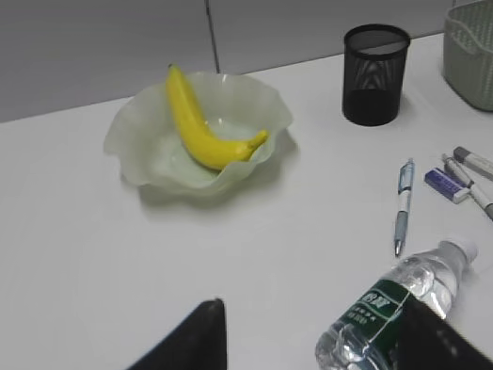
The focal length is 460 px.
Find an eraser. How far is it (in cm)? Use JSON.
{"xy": [436, 178], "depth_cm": 52.1}
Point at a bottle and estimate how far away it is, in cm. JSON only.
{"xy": [356, 353], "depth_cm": 34.0}
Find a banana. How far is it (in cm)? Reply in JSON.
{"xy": [214, 152], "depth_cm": 53.8}
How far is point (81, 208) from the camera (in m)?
0.53
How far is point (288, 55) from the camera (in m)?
0.72
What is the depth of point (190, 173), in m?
0.56
